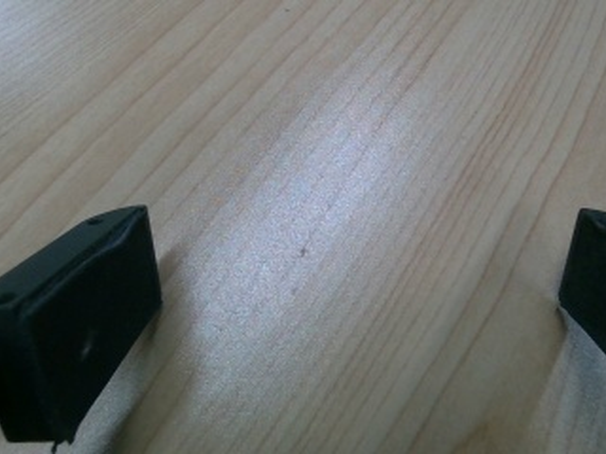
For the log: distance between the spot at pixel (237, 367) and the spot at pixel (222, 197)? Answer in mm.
Approximately 43 millimeters.
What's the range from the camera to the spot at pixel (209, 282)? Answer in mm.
Approximately 100 millimeters.
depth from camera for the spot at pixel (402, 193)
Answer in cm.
Approximately 10.8 centimeters.
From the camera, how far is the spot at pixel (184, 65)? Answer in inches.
Approximately 5.0 inches.
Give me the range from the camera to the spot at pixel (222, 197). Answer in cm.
Approximately 10.9 centimeters.
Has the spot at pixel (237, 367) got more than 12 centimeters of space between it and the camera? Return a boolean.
False
